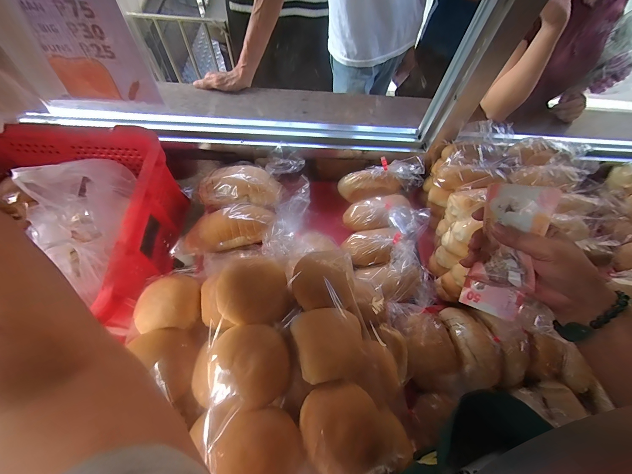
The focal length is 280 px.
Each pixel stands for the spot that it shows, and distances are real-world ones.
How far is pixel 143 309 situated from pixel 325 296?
243 mm

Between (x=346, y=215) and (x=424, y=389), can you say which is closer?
(x=424, y=389)

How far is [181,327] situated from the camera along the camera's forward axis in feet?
1.189

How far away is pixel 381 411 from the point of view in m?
0.315

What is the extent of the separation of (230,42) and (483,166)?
1283 mm

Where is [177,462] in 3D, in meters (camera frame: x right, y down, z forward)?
(-0.080, 0.130, 0.162)

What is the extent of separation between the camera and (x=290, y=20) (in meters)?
1.212

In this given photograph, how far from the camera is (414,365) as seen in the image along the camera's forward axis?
46.9cm

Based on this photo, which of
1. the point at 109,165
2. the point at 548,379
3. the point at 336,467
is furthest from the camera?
the point at 109,165

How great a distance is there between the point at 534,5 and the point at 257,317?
61.9 cm

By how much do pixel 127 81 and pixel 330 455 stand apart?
637 mm

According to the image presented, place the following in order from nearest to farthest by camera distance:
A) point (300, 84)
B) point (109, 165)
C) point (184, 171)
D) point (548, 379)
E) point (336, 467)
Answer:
point (336, 467)
point (548, 379)
point (109, 165)
point (184, 171)
point (300, 84)

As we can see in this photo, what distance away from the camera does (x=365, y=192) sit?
1.927 ft

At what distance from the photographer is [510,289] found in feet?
1.074

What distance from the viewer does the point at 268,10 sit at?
69.5 cm

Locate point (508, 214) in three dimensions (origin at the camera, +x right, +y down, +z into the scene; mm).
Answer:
(224, -26, 326)

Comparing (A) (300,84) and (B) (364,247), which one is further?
(A) (300,84)

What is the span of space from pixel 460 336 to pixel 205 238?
46.1 cm

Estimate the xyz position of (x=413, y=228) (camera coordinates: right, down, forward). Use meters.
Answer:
(0.176, -0.015, 0.507)

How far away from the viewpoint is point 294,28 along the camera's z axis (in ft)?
4.009

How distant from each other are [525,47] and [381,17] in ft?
1.584

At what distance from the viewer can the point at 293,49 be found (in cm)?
127.2

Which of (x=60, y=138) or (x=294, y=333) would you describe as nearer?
(x=294, y=333)
